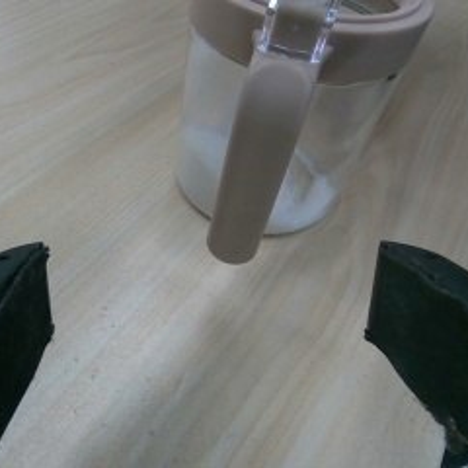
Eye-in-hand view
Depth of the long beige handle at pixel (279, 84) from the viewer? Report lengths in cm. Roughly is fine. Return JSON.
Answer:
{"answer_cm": 11}
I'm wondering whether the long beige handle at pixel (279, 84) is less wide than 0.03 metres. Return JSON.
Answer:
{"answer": true}
